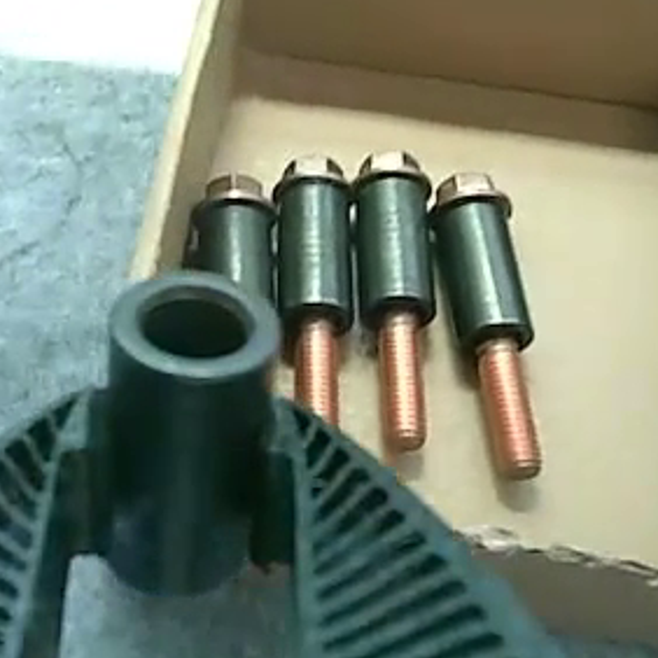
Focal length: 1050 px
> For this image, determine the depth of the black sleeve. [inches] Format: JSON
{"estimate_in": 4.1}
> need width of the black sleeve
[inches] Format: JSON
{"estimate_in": 0.7}
